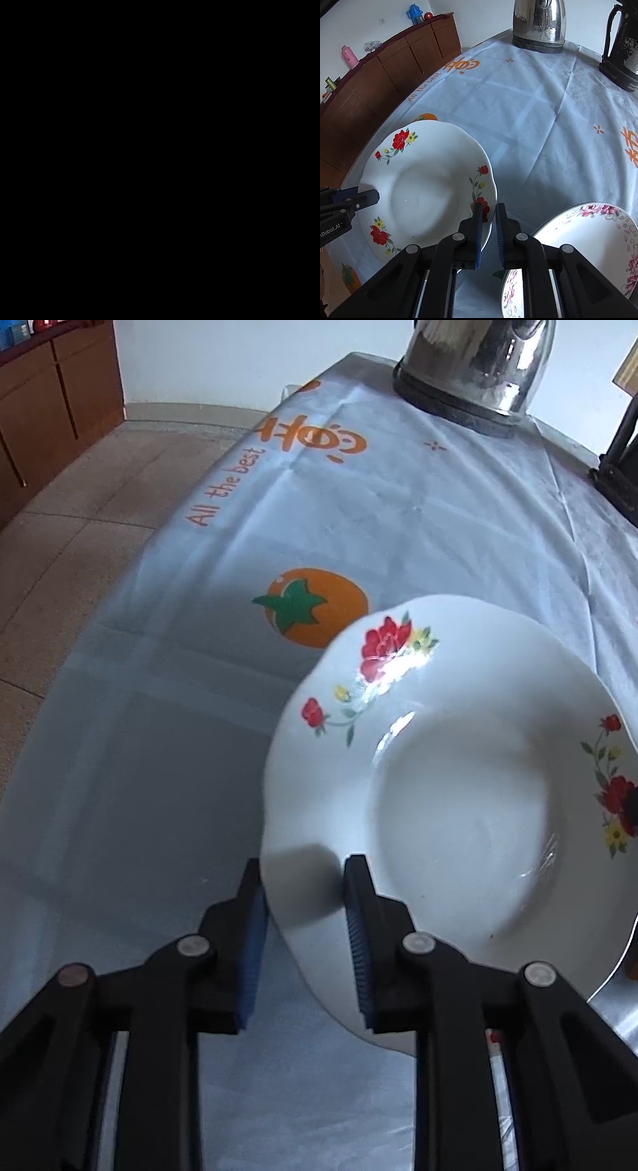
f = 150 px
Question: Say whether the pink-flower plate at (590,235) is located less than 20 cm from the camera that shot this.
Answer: yes

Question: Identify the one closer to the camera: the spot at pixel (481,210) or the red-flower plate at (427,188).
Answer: the spot at pixel (481,210)

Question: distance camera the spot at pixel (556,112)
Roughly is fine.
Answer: 21 cm

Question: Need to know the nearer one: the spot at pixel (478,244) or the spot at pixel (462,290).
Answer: the spot at pixel (478,244)

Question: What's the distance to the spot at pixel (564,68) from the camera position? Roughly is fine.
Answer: 27 cm

